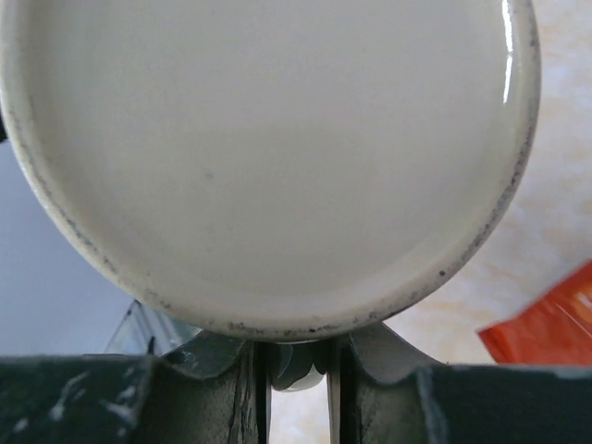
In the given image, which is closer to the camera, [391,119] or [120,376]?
[120,376]

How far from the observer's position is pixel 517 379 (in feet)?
0.107

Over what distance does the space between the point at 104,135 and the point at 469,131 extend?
0.085 m

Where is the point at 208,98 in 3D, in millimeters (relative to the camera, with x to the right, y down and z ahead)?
(-20, -29, 95)

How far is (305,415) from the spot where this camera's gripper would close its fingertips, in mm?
310

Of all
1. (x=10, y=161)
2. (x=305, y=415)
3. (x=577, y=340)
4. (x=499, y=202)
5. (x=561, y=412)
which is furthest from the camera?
(x=10, y=161)

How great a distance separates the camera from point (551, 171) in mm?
321

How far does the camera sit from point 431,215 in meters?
0.091

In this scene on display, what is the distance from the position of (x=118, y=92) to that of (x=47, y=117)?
0.62 inches

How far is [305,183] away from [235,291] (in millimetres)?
29

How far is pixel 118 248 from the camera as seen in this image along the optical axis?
0.284ft

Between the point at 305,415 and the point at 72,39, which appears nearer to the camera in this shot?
the point at 72,39

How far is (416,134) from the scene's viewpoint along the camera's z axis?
0.093 m

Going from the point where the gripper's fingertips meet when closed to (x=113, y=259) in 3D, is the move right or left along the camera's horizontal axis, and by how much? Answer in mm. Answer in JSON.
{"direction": "left", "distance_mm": 41}

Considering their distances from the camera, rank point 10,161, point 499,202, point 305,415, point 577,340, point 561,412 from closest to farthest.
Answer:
1. point 561,412
2. point 499,202
3. point 577,340
4. point 305,415
5. point 10,161

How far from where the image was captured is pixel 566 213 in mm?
302

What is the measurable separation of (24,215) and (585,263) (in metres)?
0.726

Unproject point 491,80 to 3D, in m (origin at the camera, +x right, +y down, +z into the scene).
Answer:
(0.047, -0.034, 0.093)

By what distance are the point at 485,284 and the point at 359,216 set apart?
0.280m

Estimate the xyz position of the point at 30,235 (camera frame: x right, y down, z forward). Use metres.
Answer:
(-0.423, 0.021, 0.652)

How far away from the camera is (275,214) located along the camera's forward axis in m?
0.092

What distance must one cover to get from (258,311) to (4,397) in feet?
0.179

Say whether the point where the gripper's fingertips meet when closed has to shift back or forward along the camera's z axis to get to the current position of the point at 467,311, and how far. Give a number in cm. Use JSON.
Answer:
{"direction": "forward", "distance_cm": 17.9}

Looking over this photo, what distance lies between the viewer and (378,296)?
85 mm

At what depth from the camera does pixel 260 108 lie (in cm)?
9.4

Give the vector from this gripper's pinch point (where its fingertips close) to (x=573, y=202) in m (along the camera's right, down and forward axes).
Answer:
(0.215, -0.037, 0.152)
